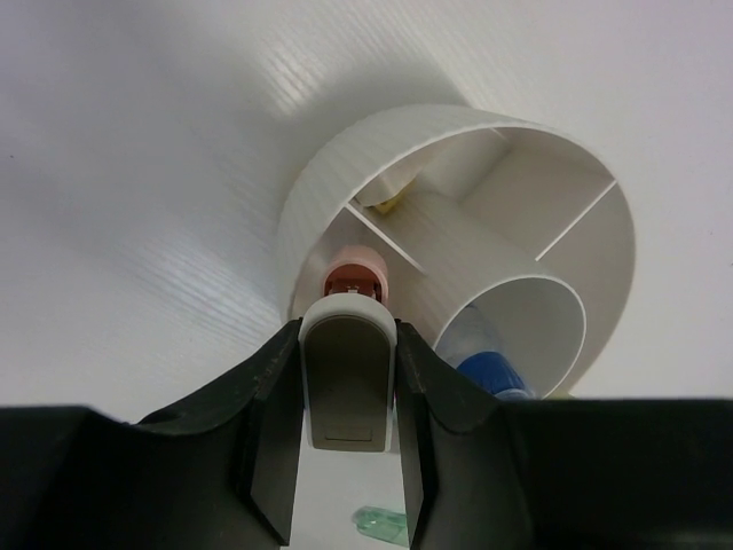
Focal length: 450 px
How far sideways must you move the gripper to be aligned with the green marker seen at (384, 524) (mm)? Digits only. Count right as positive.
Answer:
+18
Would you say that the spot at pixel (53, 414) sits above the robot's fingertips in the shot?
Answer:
No.
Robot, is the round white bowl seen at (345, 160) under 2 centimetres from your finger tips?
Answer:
No.
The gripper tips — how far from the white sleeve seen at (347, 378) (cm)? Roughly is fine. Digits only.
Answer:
2
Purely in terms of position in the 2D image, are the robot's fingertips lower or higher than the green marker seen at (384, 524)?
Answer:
Higher.
